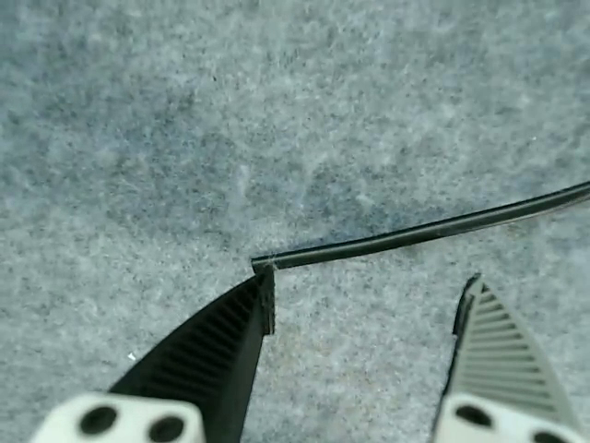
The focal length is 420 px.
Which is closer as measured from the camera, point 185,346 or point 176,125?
point 185,346

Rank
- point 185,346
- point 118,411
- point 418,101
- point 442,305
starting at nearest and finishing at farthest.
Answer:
point 118,411 < point 185,346 < point 418,101 < point 442,305

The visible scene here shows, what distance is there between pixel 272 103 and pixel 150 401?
8.0 cm

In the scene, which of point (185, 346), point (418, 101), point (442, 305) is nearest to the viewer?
point (185, 346)

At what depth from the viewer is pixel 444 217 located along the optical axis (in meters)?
0.130

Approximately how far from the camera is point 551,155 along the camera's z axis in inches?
4.77

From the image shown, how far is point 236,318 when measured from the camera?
0.352ft

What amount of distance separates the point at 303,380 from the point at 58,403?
3.96 inches

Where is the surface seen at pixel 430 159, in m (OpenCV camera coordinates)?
(0.040, -0.018, 0.122)

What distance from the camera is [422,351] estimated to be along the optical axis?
15.3 centimetres

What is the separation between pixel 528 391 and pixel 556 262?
0.233ft

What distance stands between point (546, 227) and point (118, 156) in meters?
0.133

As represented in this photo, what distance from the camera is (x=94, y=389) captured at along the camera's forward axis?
16.5cm

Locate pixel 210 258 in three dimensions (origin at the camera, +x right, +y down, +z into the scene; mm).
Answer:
(-28, 12, 139)

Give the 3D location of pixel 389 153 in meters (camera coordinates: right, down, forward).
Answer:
(0.028, -0.020, 0.122)

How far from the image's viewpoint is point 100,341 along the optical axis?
0.509 feet

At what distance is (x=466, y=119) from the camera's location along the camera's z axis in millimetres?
117

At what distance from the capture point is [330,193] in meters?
0.128

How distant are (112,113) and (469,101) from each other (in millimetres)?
101

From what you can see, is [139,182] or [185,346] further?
[139,182]

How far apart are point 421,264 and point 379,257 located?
0.047 feet

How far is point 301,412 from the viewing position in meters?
0.168
